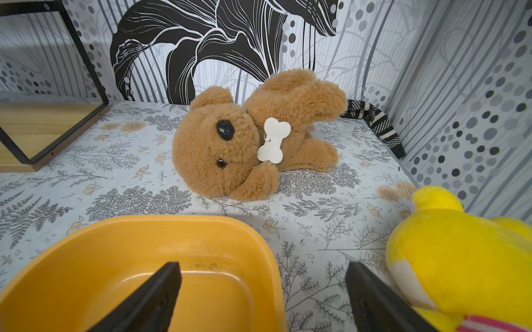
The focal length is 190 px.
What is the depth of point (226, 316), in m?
0.153
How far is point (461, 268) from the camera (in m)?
0.130
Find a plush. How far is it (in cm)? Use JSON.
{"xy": [460, 258], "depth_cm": 13.3}
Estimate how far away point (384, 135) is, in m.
0.427
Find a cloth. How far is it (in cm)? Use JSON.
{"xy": [374, 121], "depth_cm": 43.5}
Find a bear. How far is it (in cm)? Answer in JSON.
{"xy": [212, 160], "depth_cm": 20.2}
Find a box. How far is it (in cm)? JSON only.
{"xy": [115, 253], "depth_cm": 15.4}
